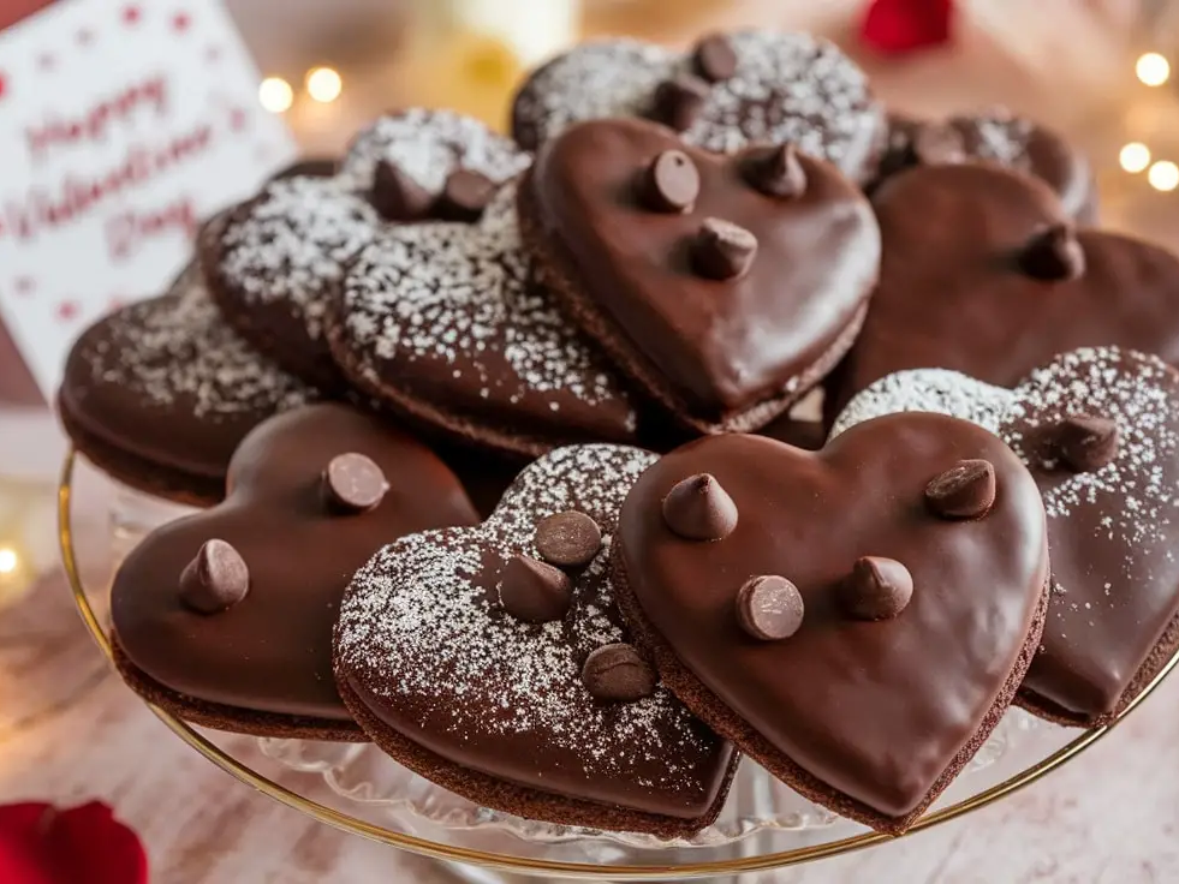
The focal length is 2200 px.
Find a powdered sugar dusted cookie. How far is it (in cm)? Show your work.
Location: (1102, 508)
Opposite edges: (1048, 363), (1159, 668)
Span in the image = √((1159 − 1048)² + (668 − 363)²) = 325 px
True span ≈ 5.8 cm
Depth = focal length × true span ÷ span in the image = 2200 × 5.8 ÷ 325 = 39.3 cm
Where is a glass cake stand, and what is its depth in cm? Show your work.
Location: (549, 847)
Opposite edges: (95, 638), (1126, 714)
Span in the image = √((1126 − 95)² + (714 − 638)²) = 1034 px
True span ≈ 18.7 cm
Depth = focal length × true span ÷ span in the image = 2200 × 18.7 ÷ 1034 = 39.8 cm
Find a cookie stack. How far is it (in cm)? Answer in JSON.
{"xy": [633, 458], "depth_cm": 40.2}
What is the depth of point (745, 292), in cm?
40.5
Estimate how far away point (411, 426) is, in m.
0.42
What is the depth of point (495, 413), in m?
0.41
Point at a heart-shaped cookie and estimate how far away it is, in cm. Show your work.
Location: (843, 601)
Opposite edges: (618, 544), (1035, 651)
Span in the image = √((1035 − 618)² + (651 − 544)²) = 431 px
True span ≈ 7.1 cm
Depth = focal length × true span ÷ span in the image = 2200 × 7.1 ÷ 431 = 36.2 cm
